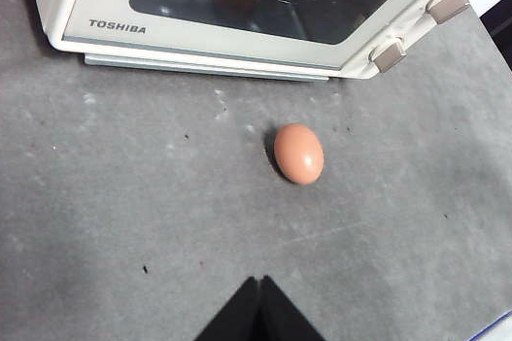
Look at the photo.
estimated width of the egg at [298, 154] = 0.047 meters.
